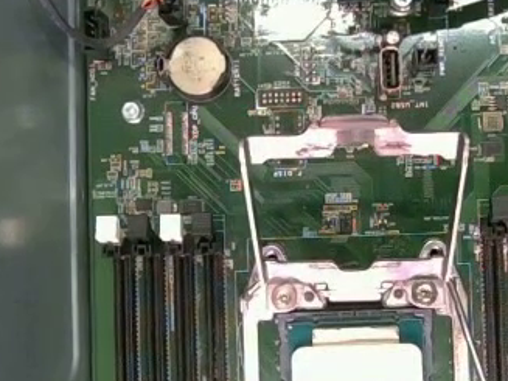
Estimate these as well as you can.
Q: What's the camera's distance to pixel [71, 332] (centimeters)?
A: 21.4
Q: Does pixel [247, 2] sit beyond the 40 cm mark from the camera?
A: no
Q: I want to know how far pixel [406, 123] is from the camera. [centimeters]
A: 20.7
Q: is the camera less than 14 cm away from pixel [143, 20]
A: no
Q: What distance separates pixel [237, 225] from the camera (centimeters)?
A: 21.6
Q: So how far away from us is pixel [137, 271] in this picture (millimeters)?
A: 217
